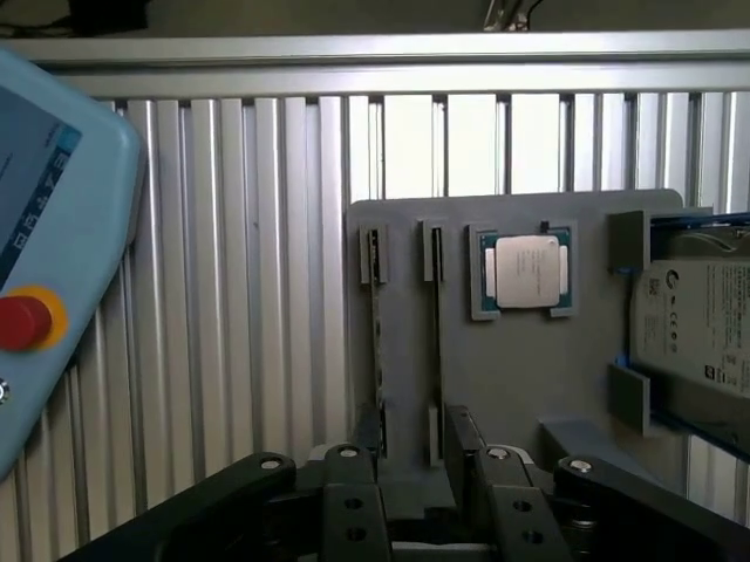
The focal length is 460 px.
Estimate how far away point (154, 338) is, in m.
0.297
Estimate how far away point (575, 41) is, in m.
0.281
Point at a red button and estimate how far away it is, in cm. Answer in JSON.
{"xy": [25, 315], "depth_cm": 24.3}
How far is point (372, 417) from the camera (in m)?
0.137
